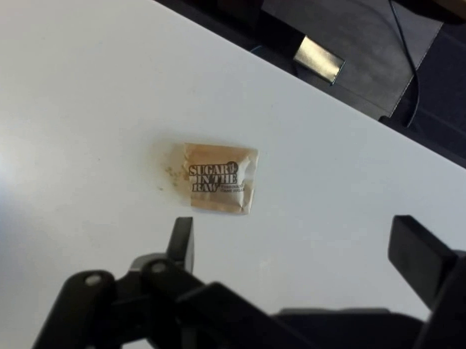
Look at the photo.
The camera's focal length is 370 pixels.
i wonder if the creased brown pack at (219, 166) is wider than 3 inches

No

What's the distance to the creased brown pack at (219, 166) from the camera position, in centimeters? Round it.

26 centimeters

